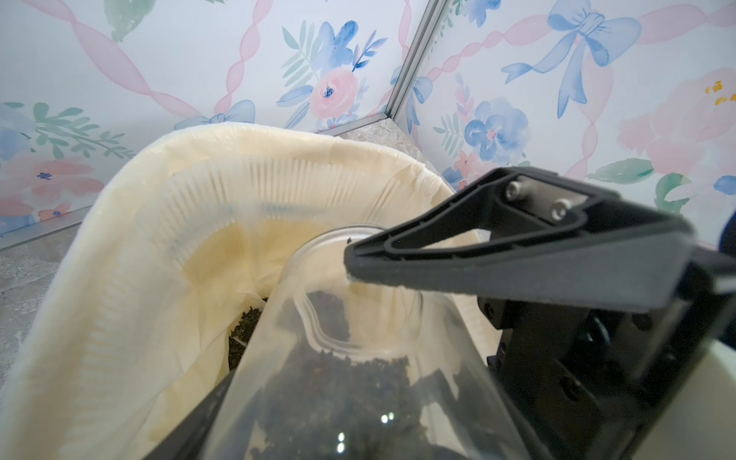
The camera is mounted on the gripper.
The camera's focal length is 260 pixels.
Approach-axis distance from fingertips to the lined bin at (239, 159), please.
5.4 inches ahead.
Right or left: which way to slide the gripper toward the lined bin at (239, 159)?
For the lined bin at (239, 159), it's left.
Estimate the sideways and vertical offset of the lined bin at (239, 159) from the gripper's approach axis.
It's 3.7 inches left and 1.9 inches up in the gripper's frame.
